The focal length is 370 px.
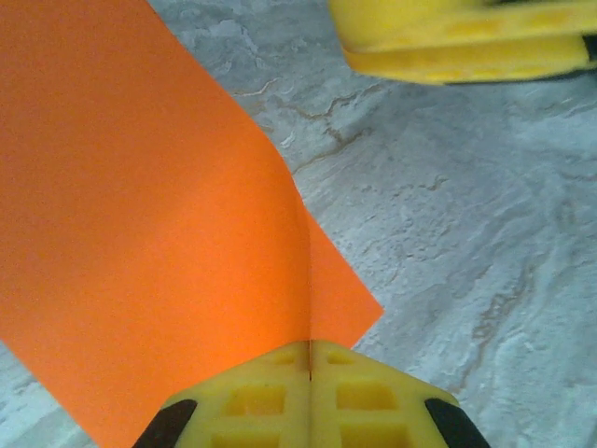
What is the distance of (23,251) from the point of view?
0.350ft

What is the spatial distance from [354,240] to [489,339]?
0.267 ft

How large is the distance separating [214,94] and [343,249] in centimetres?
7.7

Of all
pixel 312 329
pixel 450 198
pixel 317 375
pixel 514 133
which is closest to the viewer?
pixel 317 375

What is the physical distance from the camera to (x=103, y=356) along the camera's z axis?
111 mm

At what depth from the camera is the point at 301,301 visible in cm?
13.6

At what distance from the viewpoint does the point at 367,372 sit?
7.3 cm

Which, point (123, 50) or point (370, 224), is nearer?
point (123, 50)

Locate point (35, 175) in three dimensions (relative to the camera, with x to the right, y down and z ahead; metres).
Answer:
(-0.081, -0.015, 0.110)

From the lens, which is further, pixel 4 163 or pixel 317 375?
pixel 4 163

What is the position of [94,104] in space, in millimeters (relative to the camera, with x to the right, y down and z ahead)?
(-69, -40, 120)

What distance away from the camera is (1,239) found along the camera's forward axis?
10.5 cm

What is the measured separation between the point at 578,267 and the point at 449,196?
9.3 cm

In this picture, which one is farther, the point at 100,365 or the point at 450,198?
the point at 450,198

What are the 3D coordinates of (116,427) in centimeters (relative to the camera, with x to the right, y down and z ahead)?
(-5.6, 6.1, 10.9)

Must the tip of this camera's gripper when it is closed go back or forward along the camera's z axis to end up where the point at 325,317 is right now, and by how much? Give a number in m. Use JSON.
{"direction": "forward", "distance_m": 0.046}

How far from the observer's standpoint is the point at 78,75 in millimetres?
119

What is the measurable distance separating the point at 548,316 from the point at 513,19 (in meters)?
0.167

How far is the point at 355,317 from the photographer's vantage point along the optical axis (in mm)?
144

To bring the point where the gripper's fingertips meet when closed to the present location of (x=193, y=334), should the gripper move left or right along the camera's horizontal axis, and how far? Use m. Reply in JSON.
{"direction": "left", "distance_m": 0.038}

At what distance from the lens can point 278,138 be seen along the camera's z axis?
0.142 m

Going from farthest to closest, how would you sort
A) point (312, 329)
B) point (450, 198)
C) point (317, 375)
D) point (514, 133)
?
point (514, 133) > point (450, 198) > point (312, 329) > point (317, 375)

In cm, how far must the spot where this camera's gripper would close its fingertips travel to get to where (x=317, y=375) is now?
2.2

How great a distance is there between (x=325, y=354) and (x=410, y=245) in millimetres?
89

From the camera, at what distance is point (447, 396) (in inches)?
2.50

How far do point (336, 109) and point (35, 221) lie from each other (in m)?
0.115

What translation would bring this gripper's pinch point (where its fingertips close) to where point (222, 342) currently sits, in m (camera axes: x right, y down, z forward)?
(-0.029, 0.005, 0.031)
